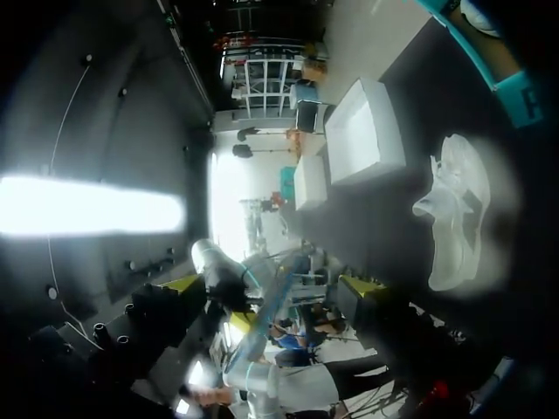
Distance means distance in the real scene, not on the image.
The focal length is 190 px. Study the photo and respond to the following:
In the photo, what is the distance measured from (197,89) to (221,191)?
2735 mm

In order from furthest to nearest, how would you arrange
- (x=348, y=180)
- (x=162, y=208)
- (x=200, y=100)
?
1. (x=200, y=100)
2. (x=162, y=208)
3. (x=348, y=180)

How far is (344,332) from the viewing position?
2227 mm

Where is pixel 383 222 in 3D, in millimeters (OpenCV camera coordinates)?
(371, 39, 541)

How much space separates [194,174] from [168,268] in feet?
8.460

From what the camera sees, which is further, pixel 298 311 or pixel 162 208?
pixel 162 208

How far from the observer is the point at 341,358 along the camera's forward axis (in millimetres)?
2162

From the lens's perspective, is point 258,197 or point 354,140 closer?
point 354,140

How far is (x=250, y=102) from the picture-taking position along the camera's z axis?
13.985 ft

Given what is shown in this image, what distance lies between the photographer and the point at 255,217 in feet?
5.900

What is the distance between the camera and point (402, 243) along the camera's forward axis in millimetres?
443

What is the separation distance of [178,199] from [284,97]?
3.543 meters

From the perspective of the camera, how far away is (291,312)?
86.36 inches

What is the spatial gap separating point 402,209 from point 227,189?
4.447 meters

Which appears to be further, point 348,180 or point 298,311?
point 298,311

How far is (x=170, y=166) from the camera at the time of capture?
11.580ft

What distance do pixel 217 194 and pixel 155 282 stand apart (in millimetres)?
2698

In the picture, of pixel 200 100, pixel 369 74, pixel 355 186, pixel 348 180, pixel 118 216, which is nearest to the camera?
pixel 348 180

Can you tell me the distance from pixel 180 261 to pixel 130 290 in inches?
71.80

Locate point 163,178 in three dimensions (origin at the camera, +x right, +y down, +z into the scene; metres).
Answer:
(-2.264, -0.662, 3.284)

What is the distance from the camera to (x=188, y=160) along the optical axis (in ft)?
14.285

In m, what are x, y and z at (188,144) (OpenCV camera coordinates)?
(-2.226, -1.725, 4.228)

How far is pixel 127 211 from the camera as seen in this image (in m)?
2.147
